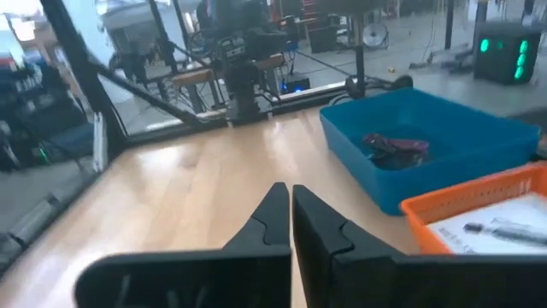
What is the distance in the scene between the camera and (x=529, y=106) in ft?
7.879

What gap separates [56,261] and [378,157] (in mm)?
478

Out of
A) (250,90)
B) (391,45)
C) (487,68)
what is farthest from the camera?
(391,45)

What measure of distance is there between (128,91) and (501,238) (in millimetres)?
769

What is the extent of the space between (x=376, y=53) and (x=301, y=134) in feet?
14.843

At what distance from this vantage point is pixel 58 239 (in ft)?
1.382

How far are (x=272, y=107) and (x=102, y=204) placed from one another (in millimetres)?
452

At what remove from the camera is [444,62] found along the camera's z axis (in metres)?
3.679

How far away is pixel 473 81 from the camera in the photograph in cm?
320.7

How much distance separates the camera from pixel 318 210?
0.079m

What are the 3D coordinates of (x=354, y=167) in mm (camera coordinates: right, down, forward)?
(113, 22, 388)

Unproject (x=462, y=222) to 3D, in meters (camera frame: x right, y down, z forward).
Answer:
(0.174, 0.065, 0.253)

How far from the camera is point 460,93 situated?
3.007 meters

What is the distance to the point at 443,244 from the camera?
214mm

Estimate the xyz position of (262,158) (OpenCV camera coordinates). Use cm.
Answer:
(-2.0, 1.3, 52.9)

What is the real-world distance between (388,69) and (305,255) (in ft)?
13.612

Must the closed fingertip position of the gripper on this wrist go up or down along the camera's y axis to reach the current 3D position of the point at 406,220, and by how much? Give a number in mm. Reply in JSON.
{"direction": "down", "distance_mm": 60}

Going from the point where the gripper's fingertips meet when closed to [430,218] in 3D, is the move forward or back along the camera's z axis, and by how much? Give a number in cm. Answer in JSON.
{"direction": "forward", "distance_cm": 15.3}

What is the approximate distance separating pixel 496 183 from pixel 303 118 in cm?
45.3

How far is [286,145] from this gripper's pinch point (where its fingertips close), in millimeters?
455

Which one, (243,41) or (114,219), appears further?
(243,41)

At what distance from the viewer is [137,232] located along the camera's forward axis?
0.398 meters

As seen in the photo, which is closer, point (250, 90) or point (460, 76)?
point (250, 90)

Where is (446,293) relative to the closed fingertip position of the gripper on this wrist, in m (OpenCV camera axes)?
(0.013, 0.000, -0.072)

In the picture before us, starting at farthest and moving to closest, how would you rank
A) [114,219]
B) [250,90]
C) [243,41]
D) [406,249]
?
[250,90] → [243,41] → [114,219] → [406,249]

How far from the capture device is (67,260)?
37.2cm

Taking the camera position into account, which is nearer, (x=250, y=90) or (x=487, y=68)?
(x=250, y=90)
